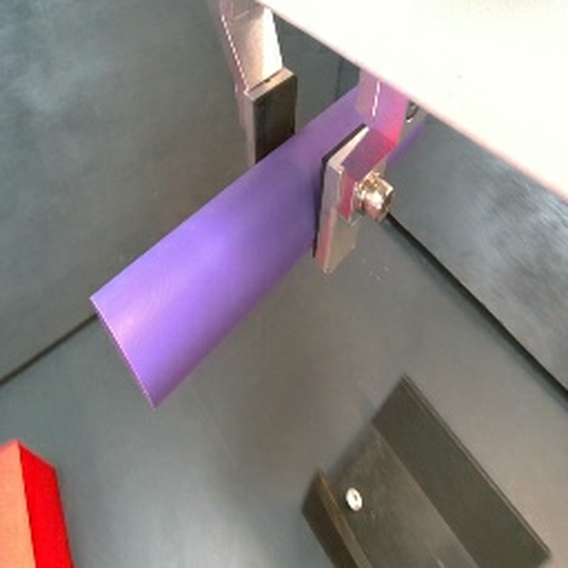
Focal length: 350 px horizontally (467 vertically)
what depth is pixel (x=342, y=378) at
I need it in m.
Around 0.31 metres.
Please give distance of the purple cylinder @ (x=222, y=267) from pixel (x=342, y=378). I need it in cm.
Around 21 centimetres.
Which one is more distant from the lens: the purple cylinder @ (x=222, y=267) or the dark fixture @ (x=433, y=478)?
The dark fixture.
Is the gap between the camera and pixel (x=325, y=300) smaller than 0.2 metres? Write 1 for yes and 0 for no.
0
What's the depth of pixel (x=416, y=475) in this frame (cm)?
Around 26 centimetres.
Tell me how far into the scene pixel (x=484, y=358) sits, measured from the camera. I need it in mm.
Around 319 millimetres.
